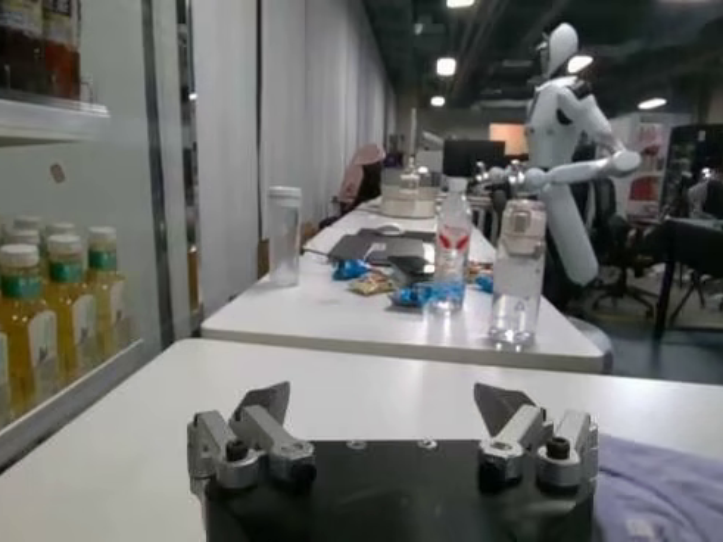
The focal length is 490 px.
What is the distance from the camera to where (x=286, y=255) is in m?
0.97

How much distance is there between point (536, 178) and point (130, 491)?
6.193 feet

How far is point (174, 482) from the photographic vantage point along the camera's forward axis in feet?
1.27

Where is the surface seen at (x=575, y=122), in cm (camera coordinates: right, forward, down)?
(88.2, 200.5, -61.1)

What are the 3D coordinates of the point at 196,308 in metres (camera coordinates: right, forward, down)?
(-0.271, 0.789, 0.062)

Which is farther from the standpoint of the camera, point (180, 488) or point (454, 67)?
point (454, 67)

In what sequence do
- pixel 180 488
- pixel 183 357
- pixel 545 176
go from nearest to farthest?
pixel 180 488 → pixel 183 357 → pixel 545 176

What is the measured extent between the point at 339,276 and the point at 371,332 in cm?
32.0

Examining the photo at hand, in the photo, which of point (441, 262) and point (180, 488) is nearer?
point (180, 488)

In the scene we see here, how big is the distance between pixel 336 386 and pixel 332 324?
20.6 cm

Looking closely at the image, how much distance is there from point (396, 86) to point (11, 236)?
5991 mm

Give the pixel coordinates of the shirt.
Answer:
[706, 494]

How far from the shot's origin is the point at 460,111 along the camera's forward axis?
19.238ft

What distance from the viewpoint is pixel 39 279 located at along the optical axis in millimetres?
593

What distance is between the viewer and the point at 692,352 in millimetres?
2714

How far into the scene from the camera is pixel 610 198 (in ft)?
11.24

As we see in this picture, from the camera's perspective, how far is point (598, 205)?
3.44m

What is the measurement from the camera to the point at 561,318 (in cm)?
81.7
